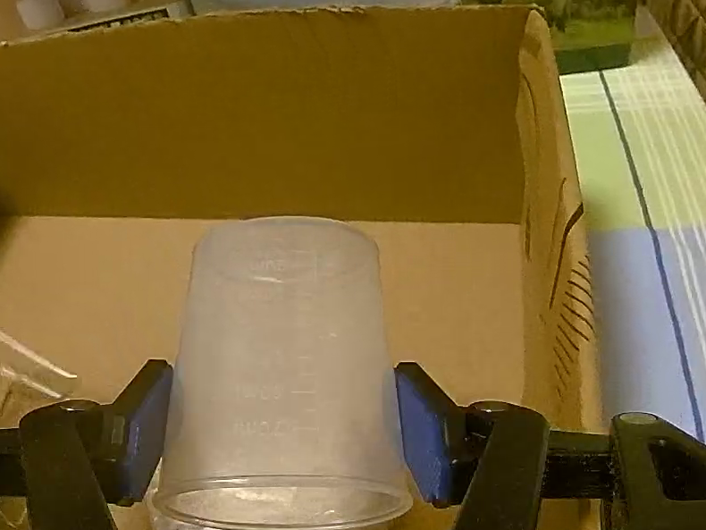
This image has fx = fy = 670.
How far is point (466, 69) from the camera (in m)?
0.266
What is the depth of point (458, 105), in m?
0.280
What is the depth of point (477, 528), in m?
0.065
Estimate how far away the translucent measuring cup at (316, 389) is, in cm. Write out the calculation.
Real size ~ 4.3 cm
Edge pixels: (172, 389), (395, 389)
Size in the image = 395 - 172 = 223 px
Depth = focal length * real size / size in the image = 670 * 4.3 / 223 = 12.9 cm
